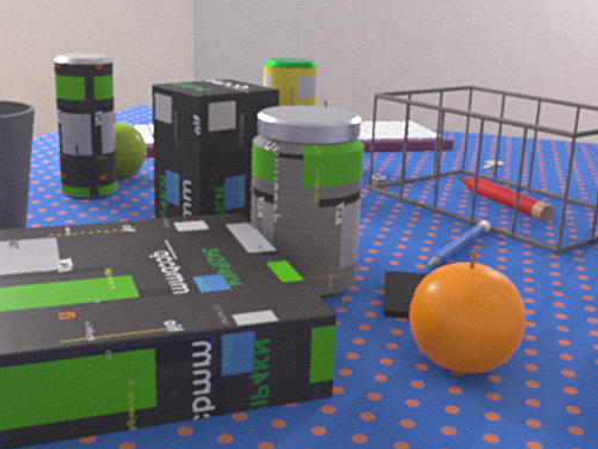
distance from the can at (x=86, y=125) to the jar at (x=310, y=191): 0.304 m
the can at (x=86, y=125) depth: 0.709 m
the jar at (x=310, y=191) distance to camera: 0.495 m
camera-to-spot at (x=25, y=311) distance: 0.379 m
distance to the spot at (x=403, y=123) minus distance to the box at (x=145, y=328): 0.735 m
